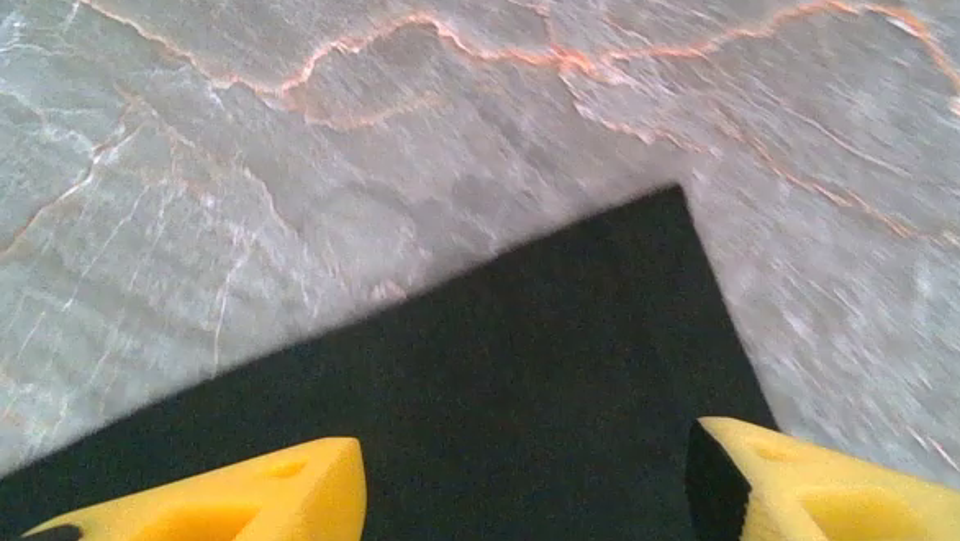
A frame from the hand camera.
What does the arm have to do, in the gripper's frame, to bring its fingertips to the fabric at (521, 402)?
left 0.001 m, down 0.029 m, forward 0.043 m

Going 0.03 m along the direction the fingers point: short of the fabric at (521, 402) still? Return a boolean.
true

